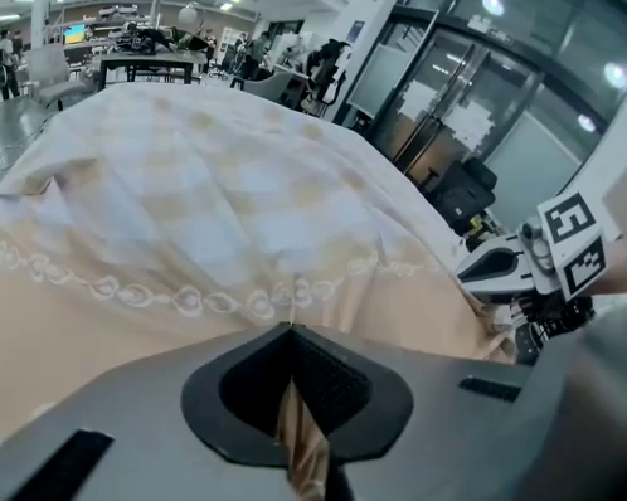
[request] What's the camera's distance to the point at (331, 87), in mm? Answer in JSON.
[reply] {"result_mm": 2268}
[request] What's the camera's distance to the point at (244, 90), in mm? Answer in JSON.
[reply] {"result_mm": 1071}
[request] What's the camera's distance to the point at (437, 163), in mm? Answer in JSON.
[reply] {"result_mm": 2076}
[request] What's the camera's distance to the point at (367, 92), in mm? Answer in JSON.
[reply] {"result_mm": 2462}
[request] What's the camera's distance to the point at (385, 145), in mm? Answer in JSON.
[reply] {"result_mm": 2532}
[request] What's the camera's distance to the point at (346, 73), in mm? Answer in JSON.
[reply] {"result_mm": 2314}
